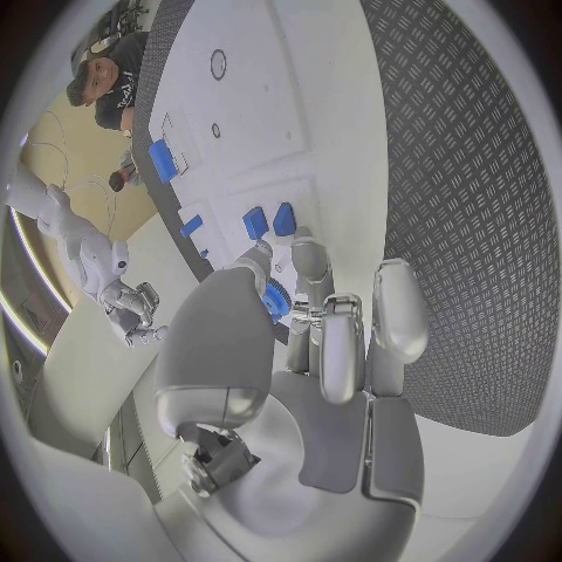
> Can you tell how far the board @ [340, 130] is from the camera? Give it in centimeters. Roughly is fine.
7
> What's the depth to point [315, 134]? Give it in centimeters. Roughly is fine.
8
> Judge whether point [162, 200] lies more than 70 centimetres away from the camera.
no
